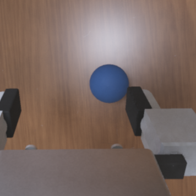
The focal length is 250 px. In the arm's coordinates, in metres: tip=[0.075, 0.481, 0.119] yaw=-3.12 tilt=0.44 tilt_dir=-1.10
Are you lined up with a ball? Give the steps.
Ball: at (109, 83)
Spot straight below the gripper: (93, 84)
Error right in the image ≈ 0.017 m
Error up in the image ≈ 0.003 m
Image right, in the arm's axes = (cos(yaw), sin(yaw)) = (cos(-3.12), sin(-3.12)) = (-1.000, -0.022)
Image up, in the arm's axes = (-sin(yaw), cos(yaw)) = (0.022, -1.000)
Move = error right × image right + error up × image up = 0.017 × (-1.000, -0.022) + 0.003 × (0.022, -1.000) = (-0.017, -0.003) m
New position = tip + move = (0.075, 0.481) + (-0.017, -0.003) = (0.058, 0.478) m
Distance to move = √((-0.017)² + (-0.003)²) = 0.017 m
Lined up (within 0.02 m)? 0.017 < 0.02, so yes
